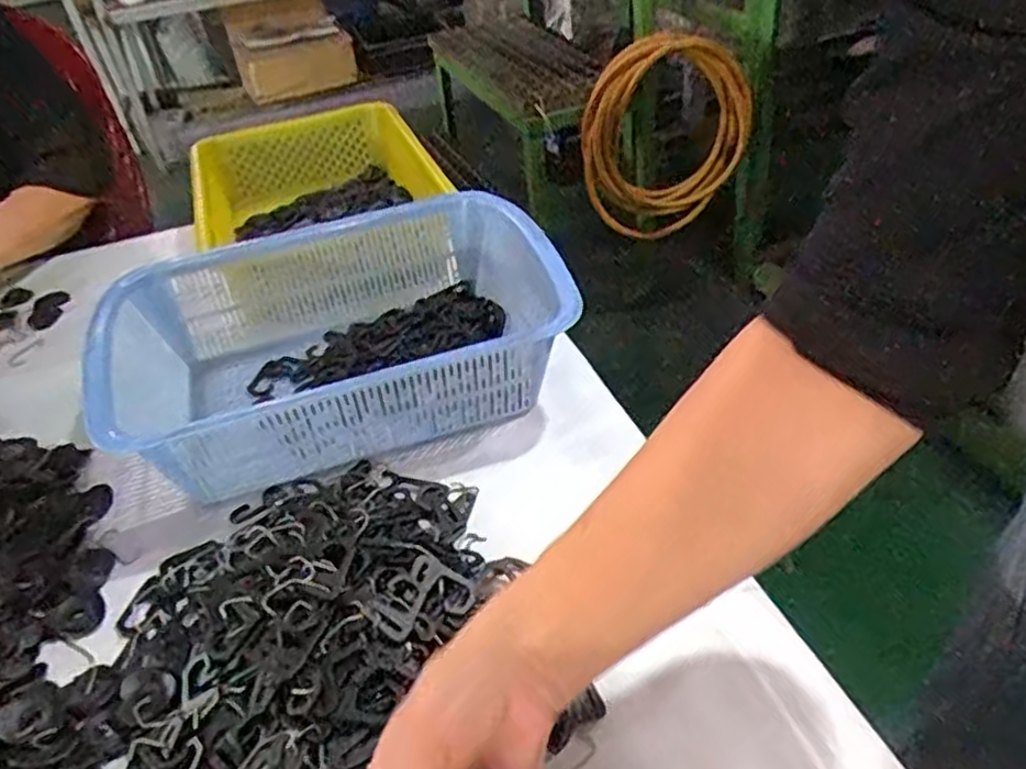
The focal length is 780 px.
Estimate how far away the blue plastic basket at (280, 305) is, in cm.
64.9
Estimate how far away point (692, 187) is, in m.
1.580
